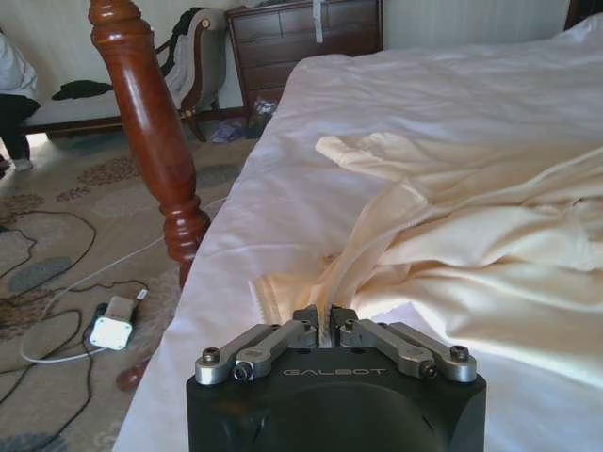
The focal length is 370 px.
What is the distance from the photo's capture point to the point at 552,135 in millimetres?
559

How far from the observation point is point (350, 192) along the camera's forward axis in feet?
1.433

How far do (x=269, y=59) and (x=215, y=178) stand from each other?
1242 mm

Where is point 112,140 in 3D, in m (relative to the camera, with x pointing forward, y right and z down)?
(3.337, -1.727, -0.817)

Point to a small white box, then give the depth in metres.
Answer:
(109, 331), 1.099 metres

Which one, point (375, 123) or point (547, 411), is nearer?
point (547, 411)

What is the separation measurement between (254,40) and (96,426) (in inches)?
108.01

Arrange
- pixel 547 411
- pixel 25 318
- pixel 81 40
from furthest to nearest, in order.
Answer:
1. pixel 81 40
2. pixel 25 318
3. pixel 547 411

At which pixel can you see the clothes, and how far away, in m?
(452,236), 0.271 m

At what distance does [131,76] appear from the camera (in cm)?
57.3

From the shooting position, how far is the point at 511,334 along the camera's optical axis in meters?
0.230

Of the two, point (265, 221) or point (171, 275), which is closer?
point (265, 221)

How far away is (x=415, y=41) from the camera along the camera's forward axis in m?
3.193

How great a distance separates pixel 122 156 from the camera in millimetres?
2876

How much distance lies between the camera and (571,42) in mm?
1353

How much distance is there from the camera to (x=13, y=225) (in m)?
2.013

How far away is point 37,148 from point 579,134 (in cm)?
411.5

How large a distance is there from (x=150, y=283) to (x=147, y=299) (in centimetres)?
9.7

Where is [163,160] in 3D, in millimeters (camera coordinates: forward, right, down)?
(638, -241, -121)
